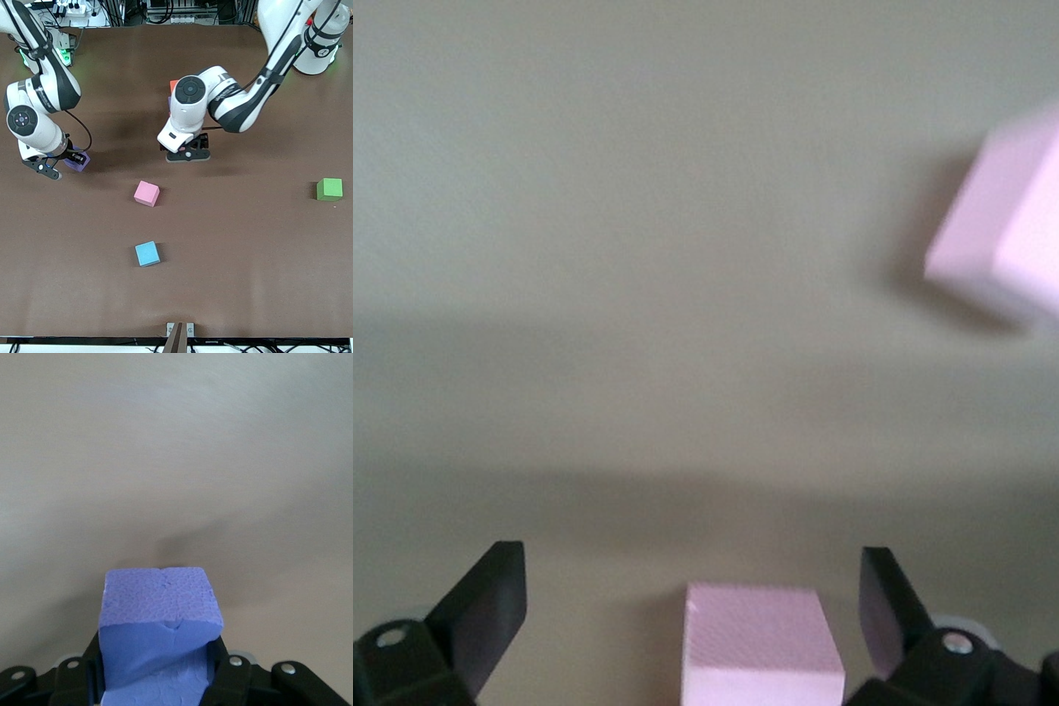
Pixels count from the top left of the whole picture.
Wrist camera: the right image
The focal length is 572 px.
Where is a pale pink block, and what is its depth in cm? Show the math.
Location: (755, 647)
Endpoints: (682, 644), (834, 644)
Size in pixels = 834 - 682 = 152 px
True size ≈ 5.8 cm
Distance = focal length · true size / size in pixels = 572 · 5.8 / 152 = 21.8 cm
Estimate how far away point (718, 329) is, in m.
0.241
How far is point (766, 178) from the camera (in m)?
0.233
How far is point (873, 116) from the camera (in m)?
0.231
